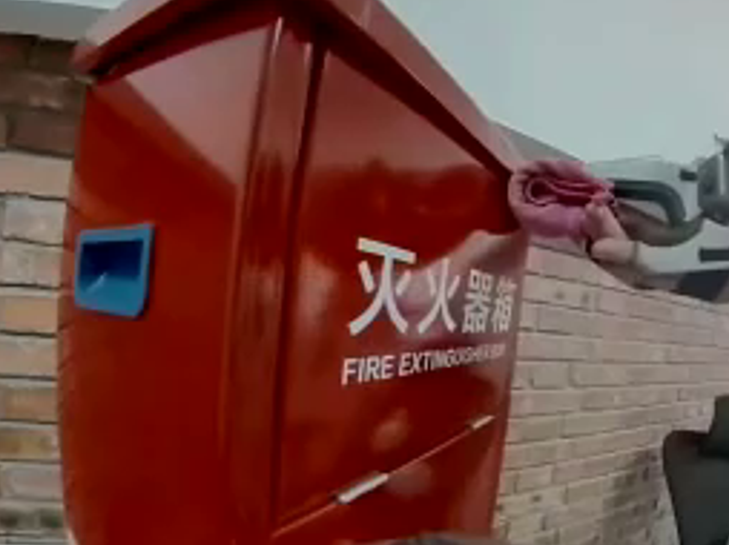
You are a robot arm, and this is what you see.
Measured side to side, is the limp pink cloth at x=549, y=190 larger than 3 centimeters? Yes
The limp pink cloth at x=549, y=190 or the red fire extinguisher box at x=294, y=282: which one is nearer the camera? The red fire extinguisher box
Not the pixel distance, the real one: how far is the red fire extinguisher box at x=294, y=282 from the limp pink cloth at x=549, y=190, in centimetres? Around 21.8 centimeters
